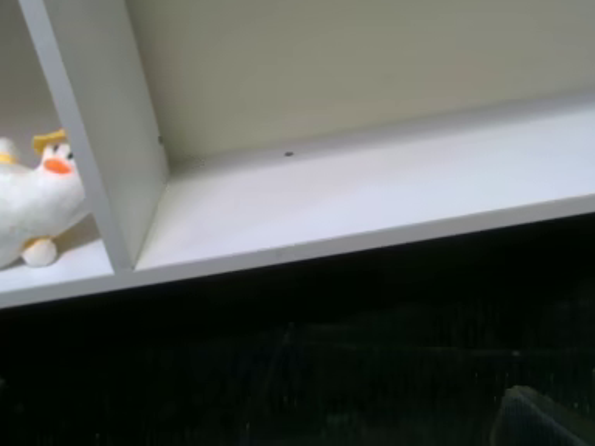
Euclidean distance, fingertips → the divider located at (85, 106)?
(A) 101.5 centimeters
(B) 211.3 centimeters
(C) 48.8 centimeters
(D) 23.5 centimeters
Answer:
(D)
